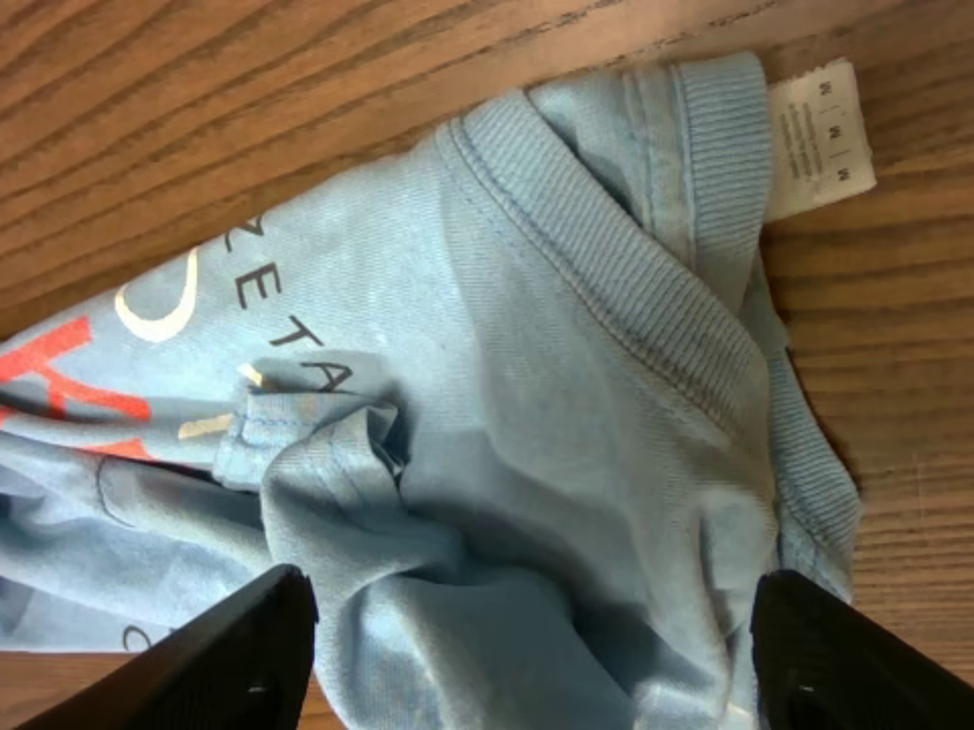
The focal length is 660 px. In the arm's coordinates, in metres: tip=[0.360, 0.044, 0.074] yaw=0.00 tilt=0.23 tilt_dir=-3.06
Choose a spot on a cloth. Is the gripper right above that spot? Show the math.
Cloth: at (441, 396)
Spot straight below the gripper: (586, 432)
Error right in the image ≈ -0.039 m
Error up in the image ≈ -0.006 m (as if seen from straight overhead; perspective puts the point's pixel above the landing spot)
Image right, in the arm's axes = (cos(yaw), sin(yaw)) = (cos(0.00), sin(0.00)) = (1.000, 0.000)
Image up, in the arm's axes = (-sin(yaw), cos(yaw)) = (0.000, 1.000)
Move = error right × image right + error up × image up = -0.039 × (1.000, 0.000) + (-0.006) × (0.000, 1.000) = (-0.039, -0.006) m
Target = tip + move = (0.360, 0.044) + (-0.039, -0.006) = (0.321, 0.038) m
Length of the move = √((-0.039)² + (-0.006)²) = 0.039 m
Lined up (within 0.02 m)? 0.039 ≥ 0.02, so no
